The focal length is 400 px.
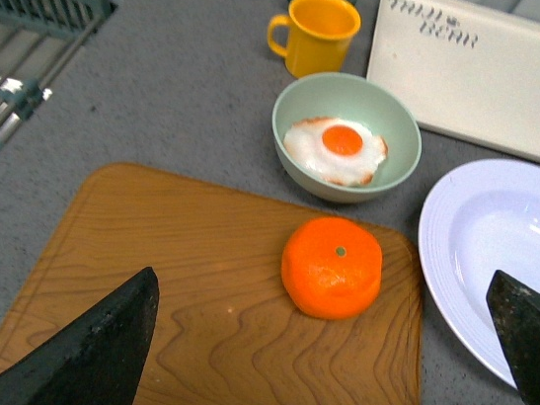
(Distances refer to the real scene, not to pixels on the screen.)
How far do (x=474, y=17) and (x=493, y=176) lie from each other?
327mm

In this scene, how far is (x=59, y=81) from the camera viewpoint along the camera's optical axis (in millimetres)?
412

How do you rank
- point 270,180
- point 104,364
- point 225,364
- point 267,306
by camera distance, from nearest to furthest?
1. point 104,364
2. point 225,364
3. point 267,306
4. point 270,180

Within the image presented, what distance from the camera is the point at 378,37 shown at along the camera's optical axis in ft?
1.690

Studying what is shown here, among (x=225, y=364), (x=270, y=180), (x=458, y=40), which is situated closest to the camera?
(x=225, y=364)

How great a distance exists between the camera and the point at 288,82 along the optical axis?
45.0 centimetres

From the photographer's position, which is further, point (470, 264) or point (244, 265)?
point (470, 264)

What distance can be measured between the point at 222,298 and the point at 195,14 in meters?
0.372

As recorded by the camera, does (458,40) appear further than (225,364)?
Yes

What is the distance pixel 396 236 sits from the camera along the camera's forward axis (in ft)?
1.131

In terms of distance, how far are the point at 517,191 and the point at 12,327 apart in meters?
0.440

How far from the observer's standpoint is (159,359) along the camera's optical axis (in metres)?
0.271

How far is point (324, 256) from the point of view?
0.264m

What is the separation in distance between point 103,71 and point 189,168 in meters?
0.159

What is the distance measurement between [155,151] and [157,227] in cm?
8.8

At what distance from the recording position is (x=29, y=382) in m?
0.063

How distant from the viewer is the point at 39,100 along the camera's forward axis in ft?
1.439

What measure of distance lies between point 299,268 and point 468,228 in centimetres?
18.7

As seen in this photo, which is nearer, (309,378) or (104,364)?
(104,364)

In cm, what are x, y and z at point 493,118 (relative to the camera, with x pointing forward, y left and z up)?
(46.1, -26.6, 10.1)

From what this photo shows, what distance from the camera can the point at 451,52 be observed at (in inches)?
20.46

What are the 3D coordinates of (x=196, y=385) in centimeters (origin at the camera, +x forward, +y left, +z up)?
(26.5, 5.0, -12.4)

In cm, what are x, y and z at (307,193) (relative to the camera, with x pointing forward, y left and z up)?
(37.1, -3.5, 0.9)
